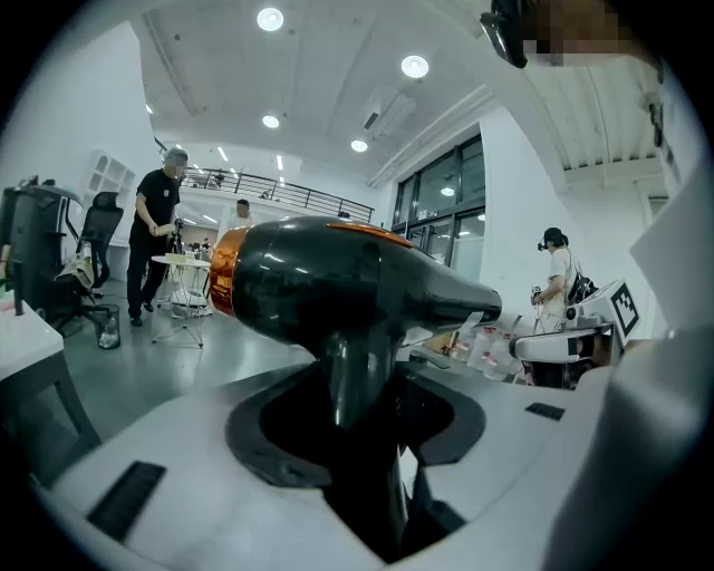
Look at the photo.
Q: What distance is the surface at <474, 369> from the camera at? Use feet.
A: 5.2 ft
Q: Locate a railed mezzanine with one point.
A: <280, 187>
